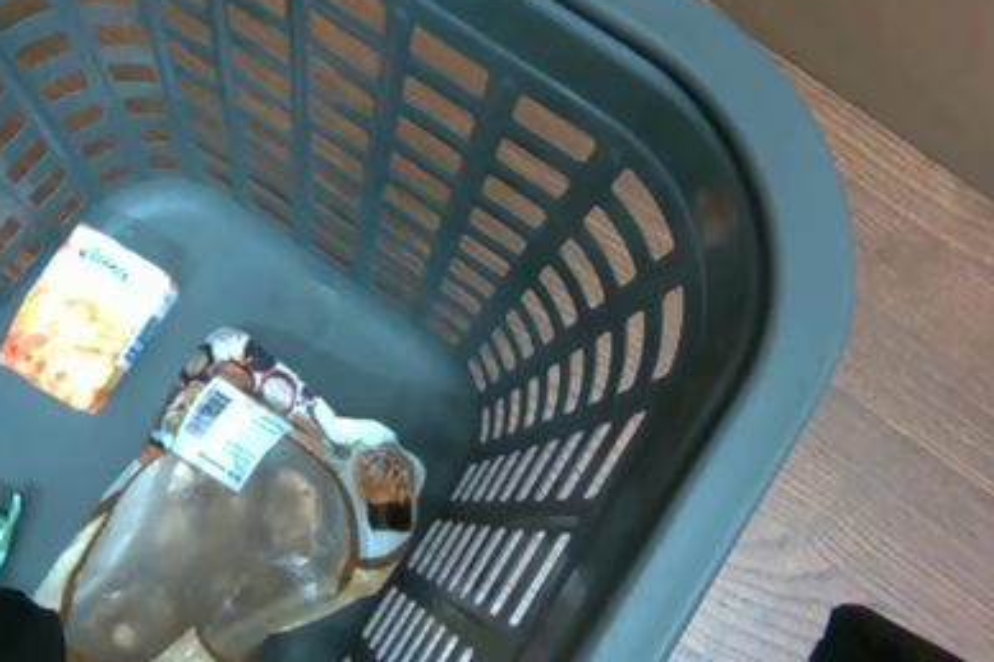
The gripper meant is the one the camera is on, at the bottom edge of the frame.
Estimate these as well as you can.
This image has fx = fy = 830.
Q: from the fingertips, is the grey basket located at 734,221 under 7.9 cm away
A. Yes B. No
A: B
